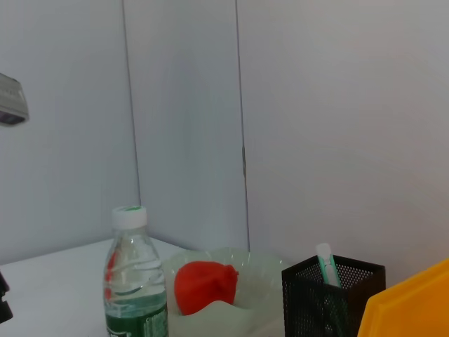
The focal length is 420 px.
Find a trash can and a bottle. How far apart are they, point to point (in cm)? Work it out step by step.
Trash can: at (413, 301), depth ≈ 33.4 cm
Bottle: at (134, 294), depth ≈ 40.4 cm
Difference in the image plane ≈ 23.4 cm
Depth difference = 40.4 - 33.4 = 7.0 cm
Total distance = √(difference in the image plane² + depth difference²) = √(23.4² + 7.0²) = 24.4 cm
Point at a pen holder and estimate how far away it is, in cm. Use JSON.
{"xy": [330, 301], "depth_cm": 37.3}
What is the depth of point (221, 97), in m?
0.71
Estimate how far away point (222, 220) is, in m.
0.76
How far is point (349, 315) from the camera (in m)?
0.36
